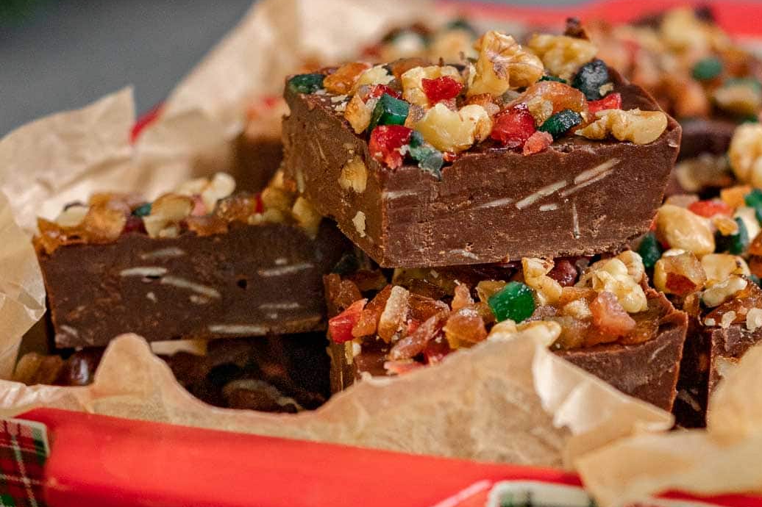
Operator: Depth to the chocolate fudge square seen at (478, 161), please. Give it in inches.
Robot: 12.2 inches
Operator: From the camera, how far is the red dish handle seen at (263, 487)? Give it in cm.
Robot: 28.3 centimetres
